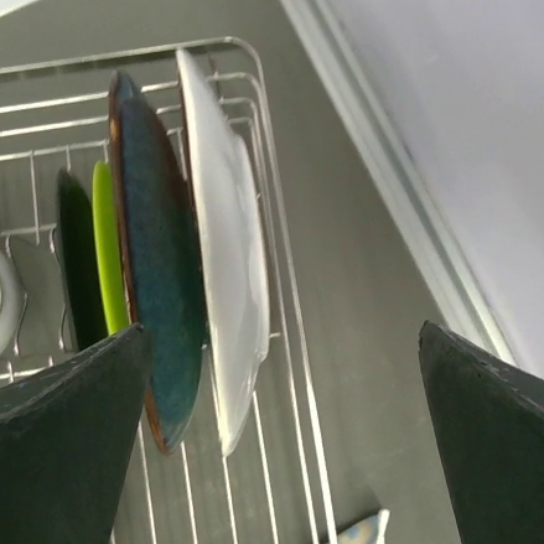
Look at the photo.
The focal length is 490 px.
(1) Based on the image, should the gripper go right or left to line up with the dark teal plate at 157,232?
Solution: Left
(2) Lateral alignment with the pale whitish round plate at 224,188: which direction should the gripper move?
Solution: Left
